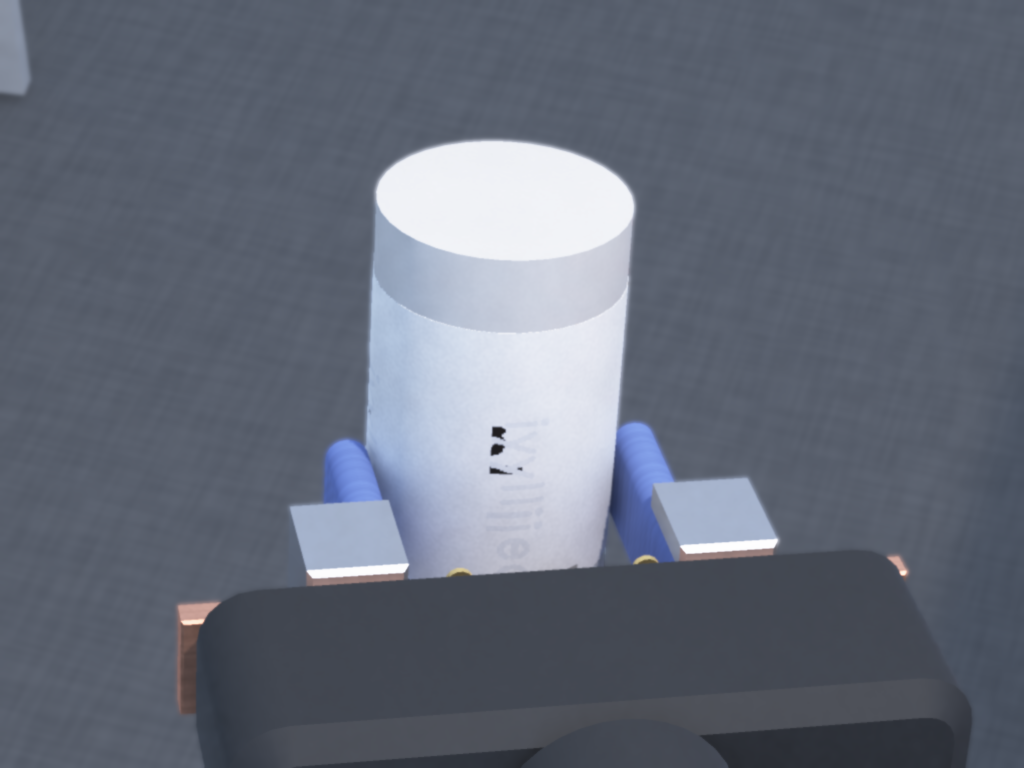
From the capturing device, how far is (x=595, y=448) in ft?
2.104

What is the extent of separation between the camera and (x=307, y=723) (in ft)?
1.826

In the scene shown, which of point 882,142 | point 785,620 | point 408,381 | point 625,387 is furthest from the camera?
point 882,142

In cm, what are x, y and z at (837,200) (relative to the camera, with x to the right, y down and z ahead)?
(18.7, -10.6, 196.2)

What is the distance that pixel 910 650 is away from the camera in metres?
0.584

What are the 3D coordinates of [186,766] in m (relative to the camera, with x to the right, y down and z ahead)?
(-0.161, 0.189, 1.686)

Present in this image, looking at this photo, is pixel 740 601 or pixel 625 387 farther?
pixel 625 387

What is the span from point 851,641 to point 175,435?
1.277 metres

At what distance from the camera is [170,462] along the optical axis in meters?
1.826

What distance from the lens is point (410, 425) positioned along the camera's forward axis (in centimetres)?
63.4

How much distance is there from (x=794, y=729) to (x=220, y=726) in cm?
9.6

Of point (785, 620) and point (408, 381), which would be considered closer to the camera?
point (785, 620)

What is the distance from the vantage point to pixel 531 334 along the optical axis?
618 millimetres

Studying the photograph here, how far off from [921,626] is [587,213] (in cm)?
9.9

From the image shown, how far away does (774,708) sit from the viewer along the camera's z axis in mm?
571

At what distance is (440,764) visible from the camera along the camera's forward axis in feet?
1.837

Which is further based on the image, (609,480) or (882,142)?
(882,142)

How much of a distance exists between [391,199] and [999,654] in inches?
45.21

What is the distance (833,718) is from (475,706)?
0.200 feet

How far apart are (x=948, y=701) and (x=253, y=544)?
1.226 m

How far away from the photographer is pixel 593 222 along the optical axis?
0.624 m

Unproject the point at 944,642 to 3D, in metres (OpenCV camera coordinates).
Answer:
(0.220, 0.132, 1.736)

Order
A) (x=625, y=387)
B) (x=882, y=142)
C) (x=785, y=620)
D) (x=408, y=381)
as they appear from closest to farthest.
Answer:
(x=785, y=620), (x=408, y=381), (x=625, y=387), (x=882, y=142)
